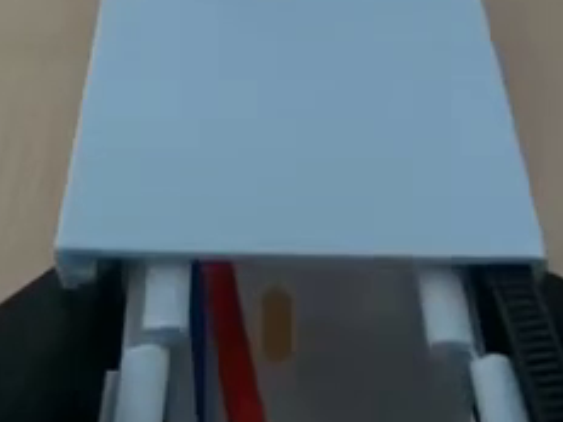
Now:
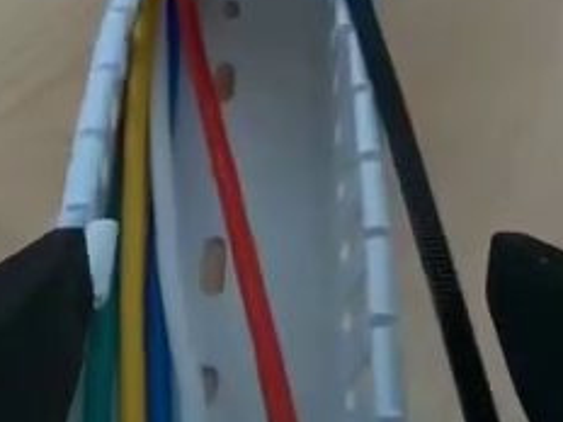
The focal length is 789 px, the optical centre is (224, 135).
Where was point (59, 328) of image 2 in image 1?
on the gripper
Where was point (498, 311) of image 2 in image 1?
on the gripper
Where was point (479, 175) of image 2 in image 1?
out of view
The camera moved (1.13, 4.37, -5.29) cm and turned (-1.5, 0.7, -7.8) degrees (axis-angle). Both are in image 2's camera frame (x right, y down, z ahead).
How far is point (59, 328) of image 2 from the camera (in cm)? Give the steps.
Match in image 1: it moves with the camera, so can't triangulate
Depth by eye ≈ 9.5 cm
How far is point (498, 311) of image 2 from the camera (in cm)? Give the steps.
Match in image 1: it moves with the camera, so can't triangulate
Depth by eye ≈ 10.6 cm
